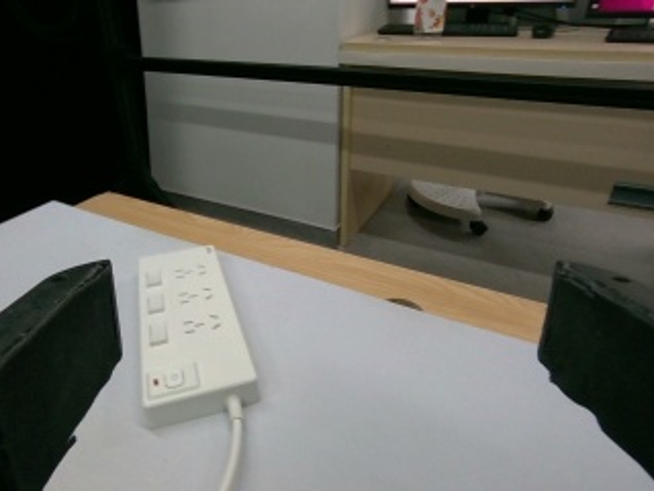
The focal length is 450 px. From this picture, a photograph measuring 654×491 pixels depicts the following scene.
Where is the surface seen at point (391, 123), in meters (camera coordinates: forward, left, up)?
(1.483, -0.208, 0.400)

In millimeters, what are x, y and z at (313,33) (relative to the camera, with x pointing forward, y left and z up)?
(1425, 45, 680)

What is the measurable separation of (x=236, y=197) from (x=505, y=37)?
3.716 ft

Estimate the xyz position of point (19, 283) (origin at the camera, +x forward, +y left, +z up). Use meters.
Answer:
(0.472, 0.348, -0.043)

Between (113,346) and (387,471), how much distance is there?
0.261 m

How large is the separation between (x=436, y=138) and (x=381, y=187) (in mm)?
577

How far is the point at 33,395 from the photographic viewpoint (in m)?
0.062

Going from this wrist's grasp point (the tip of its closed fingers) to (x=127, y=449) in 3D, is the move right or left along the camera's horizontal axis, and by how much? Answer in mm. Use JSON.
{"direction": "left", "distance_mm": 140}

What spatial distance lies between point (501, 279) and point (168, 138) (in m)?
1.418

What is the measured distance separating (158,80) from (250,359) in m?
1.691

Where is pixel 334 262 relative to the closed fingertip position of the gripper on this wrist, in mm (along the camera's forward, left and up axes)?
(442, -9, -15)

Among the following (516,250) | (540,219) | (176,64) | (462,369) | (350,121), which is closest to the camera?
(462,369)

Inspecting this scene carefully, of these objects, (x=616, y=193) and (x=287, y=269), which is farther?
(x=616, y=193)

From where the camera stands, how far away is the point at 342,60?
1431 mm

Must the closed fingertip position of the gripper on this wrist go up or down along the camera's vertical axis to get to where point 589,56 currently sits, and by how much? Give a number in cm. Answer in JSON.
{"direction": "up", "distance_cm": 49.4}

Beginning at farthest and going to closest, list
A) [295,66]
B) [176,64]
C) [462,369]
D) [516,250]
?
[516,250] → [176,64] → [295,66] → [462,369]

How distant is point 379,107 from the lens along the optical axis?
4.827ft

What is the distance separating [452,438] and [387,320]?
132mm

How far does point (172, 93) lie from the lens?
1729 mm

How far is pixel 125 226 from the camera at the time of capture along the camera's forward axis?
593 millimetres

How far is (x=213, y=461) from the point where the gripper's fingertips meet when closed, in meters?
0.246

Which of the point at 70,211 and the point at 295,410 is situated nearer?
the point at 295,410

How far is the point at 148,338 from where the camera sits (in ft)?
1.198

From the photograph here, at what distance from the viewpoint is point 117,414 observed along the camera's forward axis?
32.7 centimetres

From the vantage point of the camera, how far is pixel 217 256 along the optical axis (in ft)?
1.726

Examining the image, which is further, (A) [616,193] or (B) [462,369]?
(A) [616,193]

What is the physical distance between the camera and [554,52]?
1234mm
